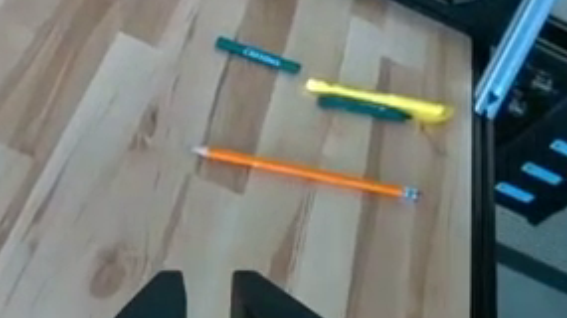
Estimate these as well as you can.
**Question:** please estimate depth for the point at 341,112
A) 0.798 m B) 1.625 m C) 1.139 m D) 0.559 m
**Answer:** D)

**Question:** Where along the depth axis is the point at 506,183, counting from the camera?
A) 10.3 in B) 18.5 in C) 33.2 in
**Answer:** C)

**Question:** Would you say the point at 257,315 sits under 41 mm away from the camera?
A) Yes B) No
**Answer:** B)

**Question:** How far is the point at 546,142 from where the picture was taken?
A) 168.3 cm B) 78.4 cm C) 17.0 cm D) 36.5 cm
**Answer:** B)

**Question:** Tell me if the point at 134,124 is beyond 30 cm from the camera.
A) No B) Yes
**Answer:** B)

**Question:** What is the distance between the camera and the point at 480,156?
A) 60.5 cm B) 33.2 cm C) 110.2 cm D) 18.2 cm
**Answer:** A)

